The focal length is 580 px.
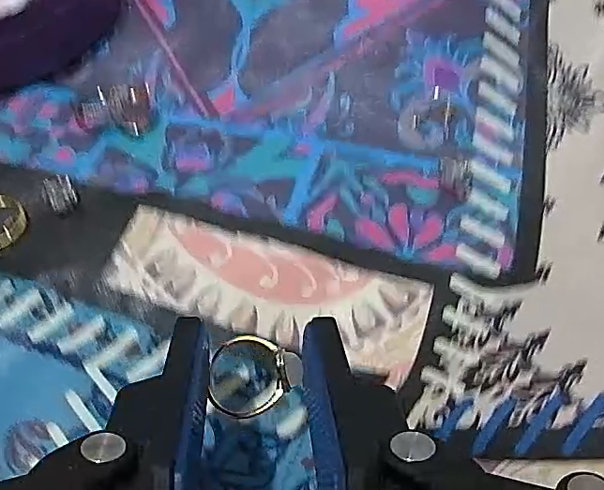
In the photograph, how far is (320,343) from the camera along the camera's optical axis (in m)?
0.111

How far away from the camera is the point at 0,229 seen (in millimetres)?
164

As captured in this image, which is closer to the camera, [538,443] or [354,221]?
[538,443]

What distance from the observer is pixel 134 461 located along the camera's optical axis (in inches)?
2.96

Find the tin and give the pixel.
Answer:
[3,43]

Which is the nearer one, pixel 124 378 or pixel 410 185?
pixel 124 378

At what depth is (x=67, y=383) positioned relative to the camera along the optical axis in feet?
0.447

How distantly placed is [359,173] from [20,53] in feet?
0.424

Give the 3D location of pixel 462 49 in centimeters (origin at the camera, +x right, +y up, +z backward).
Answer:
(5.7, 6.6, -18.7)

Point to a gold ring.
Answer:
[256,406]

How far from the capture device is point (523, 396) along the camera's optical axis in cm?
11.4

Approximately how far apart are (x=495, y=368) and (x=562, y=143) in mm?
83

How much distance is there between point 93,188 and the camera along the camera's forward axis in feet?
0.565

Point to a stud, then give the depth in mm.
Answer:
(452, 170), 173 mm

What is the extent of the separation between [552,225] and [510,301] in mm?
28

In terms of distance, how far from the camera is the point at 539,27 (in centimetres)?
18.5

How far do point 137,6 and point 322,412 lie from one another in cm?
18.3

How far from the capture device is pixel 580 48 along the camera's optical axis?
6.92 inches

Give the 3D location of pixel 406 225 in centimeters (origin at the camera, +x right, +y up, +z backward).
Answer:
(3.0, 0.5, -16.4)

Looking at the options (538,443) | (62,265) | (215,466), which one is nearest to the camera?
(538,443)
